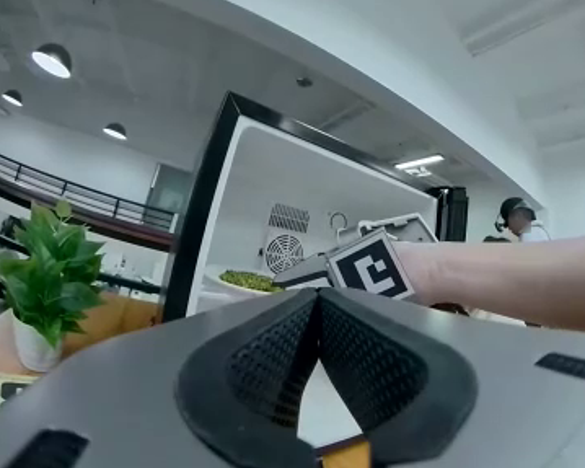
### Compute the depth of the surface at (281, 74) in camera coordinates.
The surface at (281, 74) is at a depth of 250.1 cm.

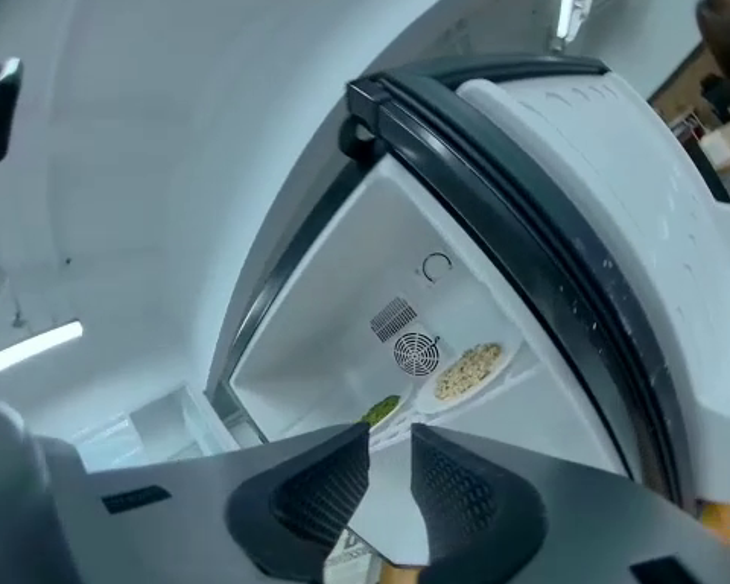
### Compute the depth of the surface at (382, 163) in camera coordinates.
The surface at (382, 163) is at a depth of 15.2 cm.

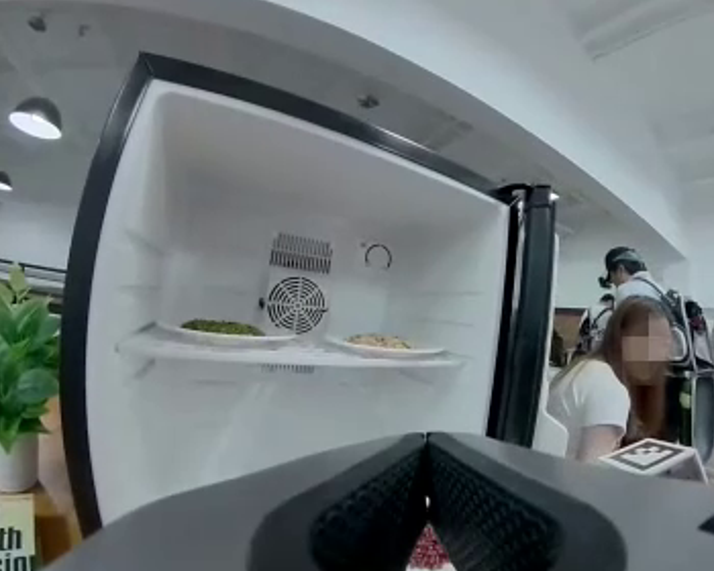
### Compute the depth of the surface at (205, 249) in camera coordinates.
The surface at (205, 249) is at a depth of 40.1 cm.

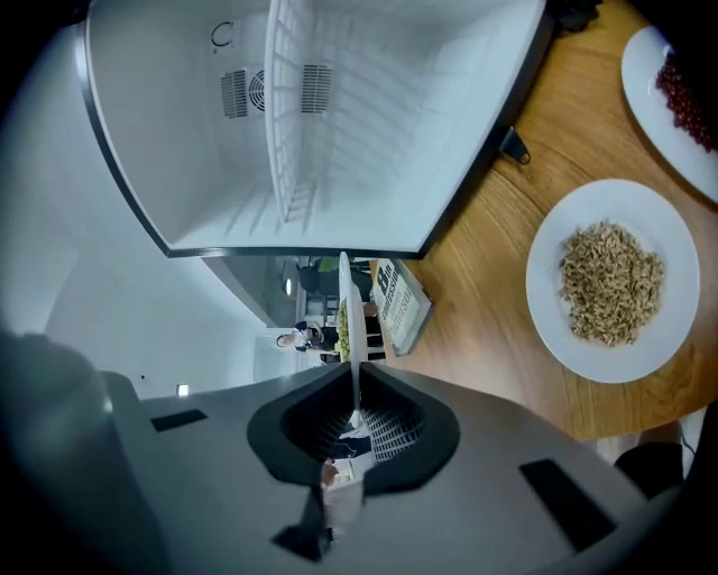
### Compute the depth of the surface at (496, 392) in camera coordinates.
The surface at (496, 392) is at a depth of 15.7 cm.

